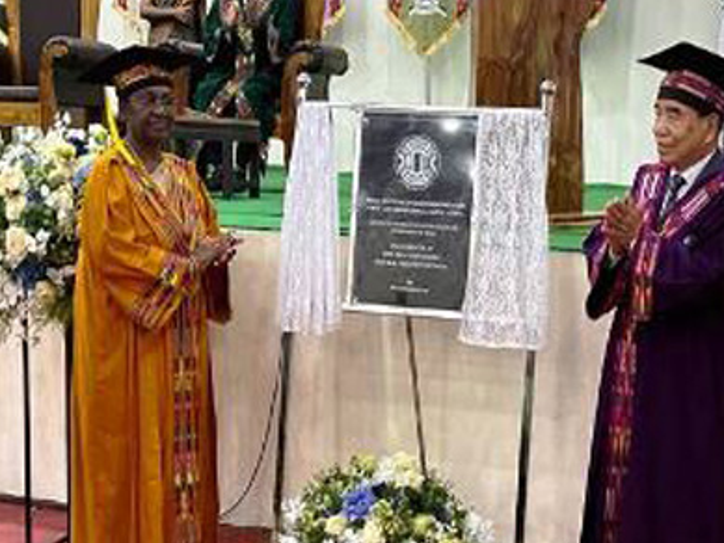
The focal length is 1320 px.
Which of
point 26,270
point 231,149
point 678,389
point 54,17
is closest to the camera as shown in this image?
point 678,389

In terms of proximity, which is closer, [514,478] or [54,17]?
[514,478]

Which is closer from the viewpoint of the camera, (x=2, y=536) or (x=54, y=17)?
(x=2, y=536)

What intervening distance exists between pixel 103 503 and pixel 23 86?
3926 millimetres

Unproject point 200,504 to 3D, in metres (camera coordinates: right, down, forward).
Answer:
(-0.51, 0.74, 4.21)

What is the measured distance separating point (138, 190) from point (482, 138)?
108cm

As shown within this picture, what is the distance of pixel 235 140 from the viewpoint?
5.95 metres

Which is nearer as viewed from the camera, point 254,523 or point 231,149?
point 254,523

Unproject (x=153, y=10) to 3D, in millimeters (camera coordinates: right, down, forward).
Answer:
(-1053, -1331, 6738)

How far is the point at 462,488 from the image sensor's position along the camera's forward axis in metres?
4.77

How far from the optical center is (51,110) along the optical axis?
644 cm

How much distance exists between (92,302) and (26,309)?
1.86ft

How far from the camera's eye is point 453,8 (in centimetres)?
743

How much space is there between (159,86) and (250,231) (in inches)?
44.2

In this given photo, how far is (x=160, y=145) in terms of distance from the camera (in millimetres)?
4140

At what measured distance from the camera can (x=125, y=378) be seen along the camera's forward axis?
159 inches

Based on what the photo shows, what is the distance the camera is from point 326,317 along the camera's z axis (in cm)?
441

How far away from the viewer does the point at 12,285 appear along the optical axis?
454 cm

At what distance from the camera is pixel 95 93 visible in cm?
667

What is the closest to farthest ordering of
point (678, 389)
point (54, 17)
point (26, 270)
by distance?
point (678, 389)
point (26, 270)
point (54, 17)

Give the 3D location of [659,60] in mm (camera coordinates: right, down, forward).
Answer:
(821, -582, 3575)

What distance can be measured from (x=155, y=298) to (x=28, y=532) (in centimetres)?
139

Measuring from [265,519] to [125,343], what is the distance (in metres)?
1.40
